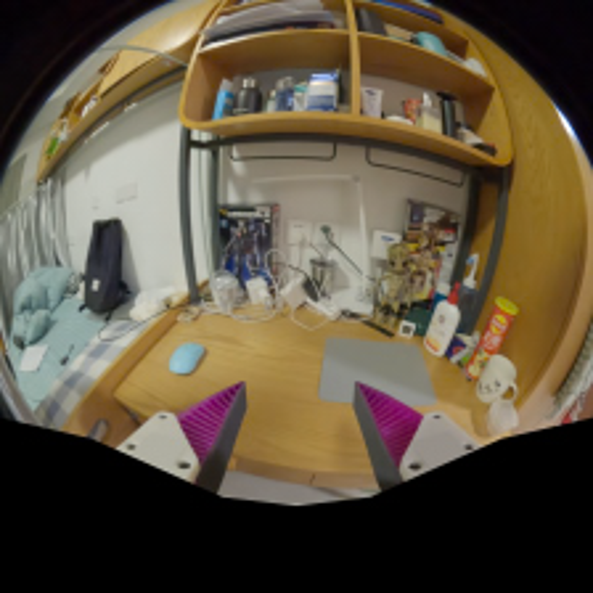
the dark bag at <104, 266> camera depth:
85.5 cm
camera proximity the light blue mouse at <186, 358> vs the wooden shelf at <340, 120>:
the wooden shelf
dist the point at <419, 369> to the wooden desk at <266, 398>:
36.7 cm
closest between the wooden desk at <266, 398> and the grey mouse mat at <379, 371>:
the wooden desk
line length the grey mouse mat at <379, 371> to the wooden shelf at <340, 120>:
55.7 cm
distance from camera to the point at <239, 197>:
74.6 cm
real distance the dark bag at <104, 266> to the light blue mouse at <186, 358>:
87.3 cm
